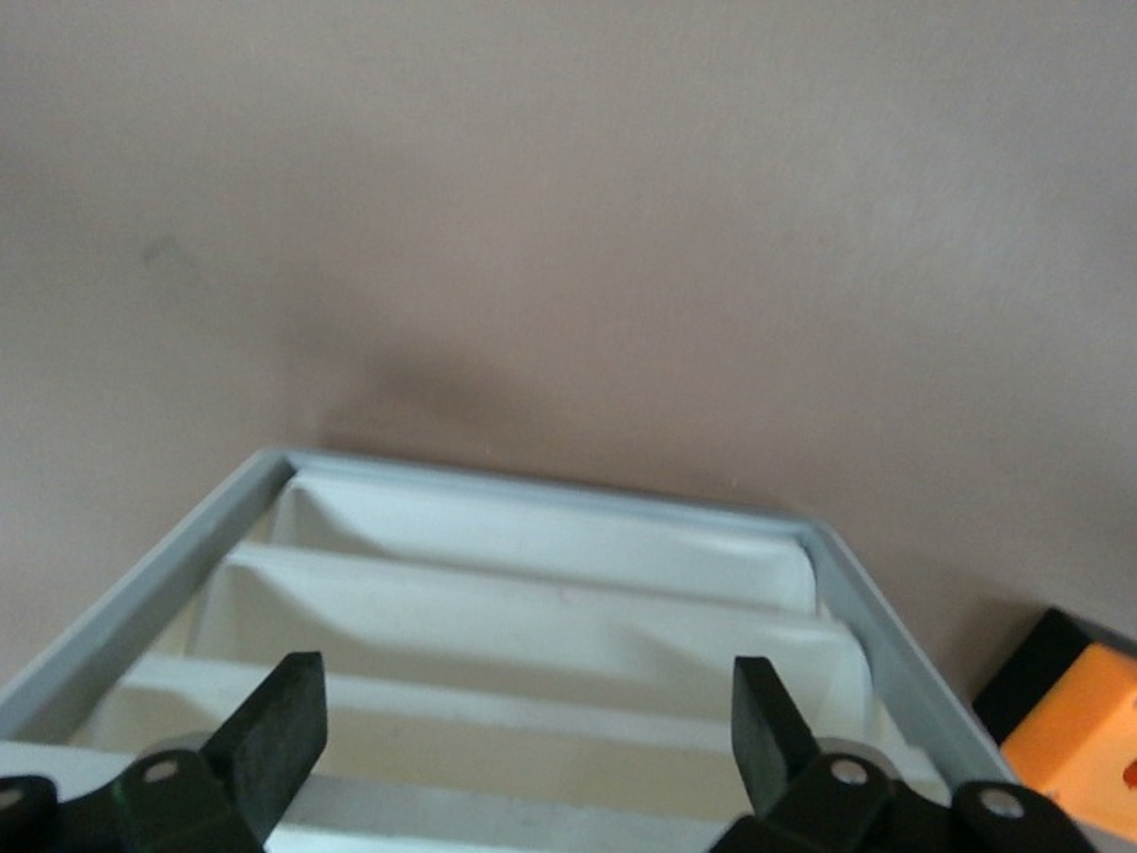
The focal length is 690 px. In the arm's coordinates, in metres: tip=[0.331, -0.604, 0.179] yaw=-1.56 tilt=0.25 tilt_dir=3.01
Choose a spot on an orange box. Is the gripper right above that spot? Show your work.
Orange box: at (1072, 750)
Spot straight below the gripper: (565, 434)
Error right in the picture ≈ 0.239 m
Error up in the picture ≈ -0.142 m
Picture right, in the arm's axes = (cos(yaw), sin(yaw)) = (cos(-1.56), sin(-1.56)) = (0.011, -1.000)
Picture up, in the arm's axes = (-sin(yaw), cos(yaw)) = (1.000, 0.011)
Move = error right · picture right + error up · picture up = 0.239 · (0.011, -1.000) + (-0.142) · (1.000, 0.011) = (-0.139, -0.241) m
New position = tip + move = (0.331, -0.604) + (-0.139, -0.241) = (0.192, -0.845) m
Length of the move = √((-0.139)² + (-0.241)²) = 0.278 m
Lined up (within 0.02 m)? 0.278 ≥ 0.02, so no
